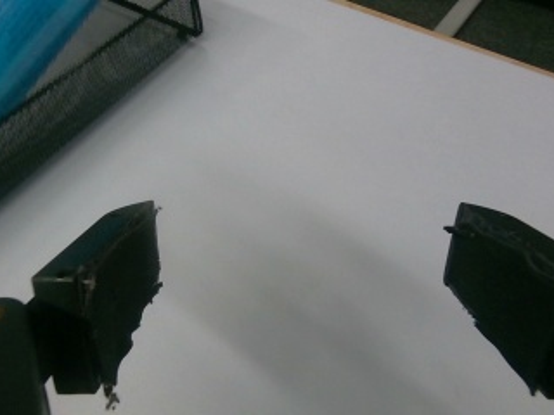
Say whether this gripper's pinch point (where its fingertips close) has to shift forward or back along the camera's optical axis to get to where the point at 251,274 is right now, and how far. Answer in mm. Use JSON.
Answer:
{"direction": "forward", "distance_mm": 127}

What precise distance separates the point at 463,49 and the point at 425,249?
0.21m

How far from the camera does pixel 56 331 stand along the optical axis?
6.5 cm

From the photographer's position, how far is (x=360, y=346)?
0.716 ft

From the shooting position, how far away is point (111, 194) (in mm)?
268

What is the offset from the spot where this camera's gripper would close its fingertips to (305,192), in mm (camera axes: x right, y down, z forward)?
(15, -17, 158)

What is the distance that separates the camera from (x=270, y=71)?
0.33 m

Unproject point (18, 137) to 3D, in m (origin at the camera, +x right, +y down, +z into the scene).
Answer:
(-0.181, -0.049, 0.255)

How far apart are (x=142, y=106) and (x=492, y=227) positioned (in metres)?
0.29

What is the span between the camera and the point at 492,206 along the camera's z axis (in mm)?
266

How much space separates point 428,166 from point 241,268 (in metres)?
0.16

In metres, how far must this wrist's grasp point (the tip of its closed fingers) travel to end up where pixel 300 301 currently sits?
0.13

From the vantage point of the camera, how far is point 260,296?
0.763ft

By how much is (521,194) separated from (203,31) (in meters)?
0.31

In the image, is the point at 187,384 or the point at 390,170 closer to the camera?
the point at 187,384

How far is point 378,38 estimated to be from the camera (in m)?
0.36

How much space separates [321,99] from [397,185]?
100mm

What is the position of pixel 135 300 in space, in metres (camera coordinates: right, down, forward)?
(-0.031, 0.020, 0.081)

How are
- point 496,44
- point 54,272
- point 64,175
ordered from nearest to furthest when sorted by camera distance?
1. point 54,272
2. point 64,175
3. point 496,44

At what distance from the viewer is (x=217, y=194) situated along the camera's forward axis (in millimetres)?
269

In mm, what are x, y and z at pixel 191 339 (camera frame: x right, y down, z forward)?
(-50, 78, 219)

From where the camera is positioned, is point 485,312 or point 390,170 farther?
point 390,170

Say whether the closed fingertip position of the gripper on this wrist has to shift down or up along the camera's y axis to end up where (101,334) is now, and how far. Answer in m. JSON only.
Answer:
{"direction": "down", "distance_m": 0.017}

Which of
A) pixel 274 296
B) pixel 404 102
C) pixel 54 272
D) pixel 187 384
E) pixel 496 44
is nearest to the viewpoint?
pixel 54 272

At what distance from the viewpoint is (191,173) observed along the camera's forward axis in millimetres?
278

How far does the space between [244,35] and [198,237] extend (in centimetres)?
21.6

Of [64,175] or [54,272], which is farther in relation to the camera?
[64,175]
